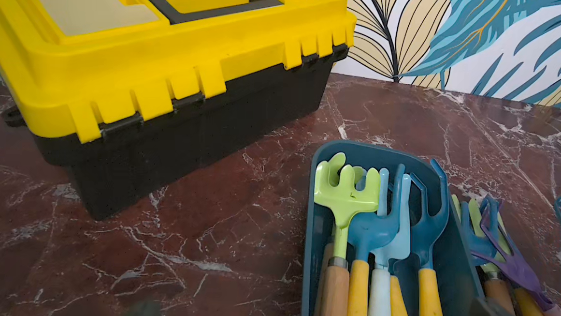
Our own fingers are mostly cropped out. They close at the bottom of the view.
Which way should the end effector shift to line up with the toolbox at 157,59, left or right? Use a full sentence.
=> With respect to the fingers, the toolbox at 157,59 is located on the left.
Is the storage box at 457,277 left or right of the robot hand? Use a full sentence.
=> Relative to my fingers, the storage box at 457,277 is on my right.
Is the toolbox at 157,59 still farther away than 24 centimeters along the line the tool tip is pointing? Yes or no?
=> no
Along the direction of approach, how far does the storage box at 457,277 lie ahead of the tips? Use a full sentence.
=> Looking down the gripper's axis, the fingertips are behind the storage box at 457,277 by 164 millimeters.
